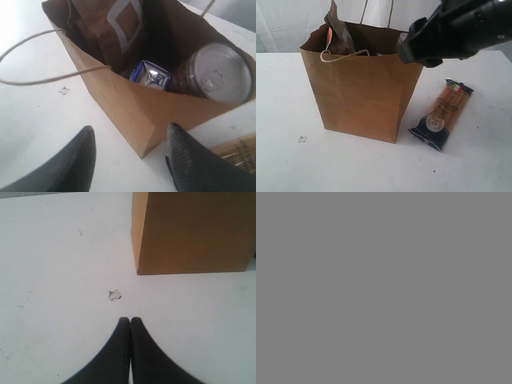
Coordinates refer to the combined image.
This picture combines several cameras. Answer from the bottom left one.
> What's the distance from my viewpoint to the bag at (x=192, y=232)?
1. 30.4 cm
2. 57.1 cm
1. 30.4 cm
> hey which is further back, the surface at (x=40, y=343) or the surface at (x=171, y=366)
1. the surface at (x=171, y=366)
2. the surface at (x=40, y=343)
2. the surface at (x=40, y=343)
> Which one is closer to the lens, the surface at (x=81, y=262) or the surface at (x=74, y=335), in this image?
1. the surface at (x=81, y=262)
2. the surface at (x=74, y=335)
2. the surface at (x=74, y=335)
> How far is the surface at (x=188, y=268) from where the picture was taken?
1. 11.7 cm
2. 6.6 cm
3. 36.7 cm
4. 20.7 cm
3. 36.7 cm
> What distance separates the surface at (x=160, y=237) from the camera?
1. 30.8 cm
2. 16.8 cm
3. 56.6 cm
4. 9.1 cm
1. 30.8 cm
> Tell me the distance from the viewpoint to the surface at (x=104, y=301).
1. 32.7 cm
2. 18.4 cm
1. 32.7 cm
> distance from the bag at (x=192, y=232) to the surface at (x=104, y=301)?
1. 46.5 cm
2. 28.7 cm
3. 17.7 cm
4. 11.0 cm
3. 17.7 cm
